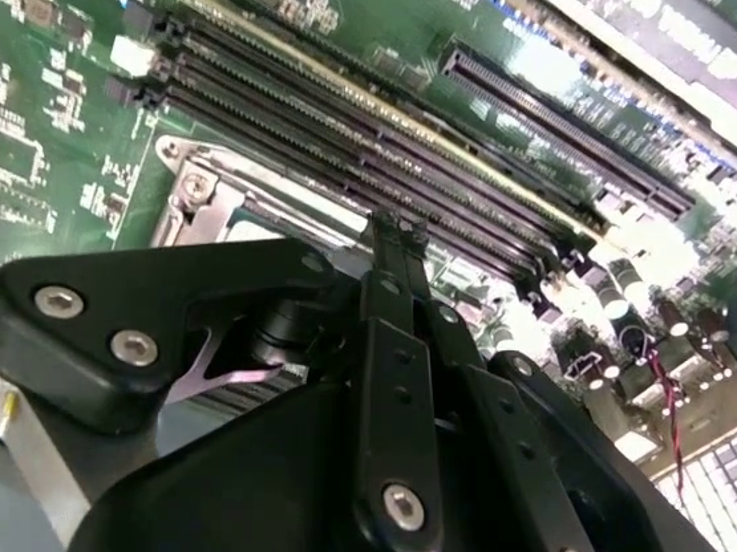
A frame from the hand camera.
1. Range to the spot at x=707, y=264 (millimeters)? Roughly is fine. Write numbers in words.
one hundred eighty-seven millimetres
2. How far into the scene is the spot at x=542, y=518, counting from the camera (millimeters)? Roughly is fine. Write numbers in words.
sixty-nine millimetres
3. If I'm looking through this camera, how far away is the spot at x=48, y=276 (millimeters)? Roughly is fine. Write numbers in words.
seventy-three millimetres
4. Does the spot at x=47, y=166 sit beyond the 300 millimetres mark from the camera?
no
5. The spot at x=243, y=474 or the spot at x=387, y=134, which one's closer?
the spot at x=243, y=474
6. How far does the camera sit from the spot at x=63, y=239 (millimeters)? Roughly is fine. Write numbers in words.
one hundred eighty-six millimetres
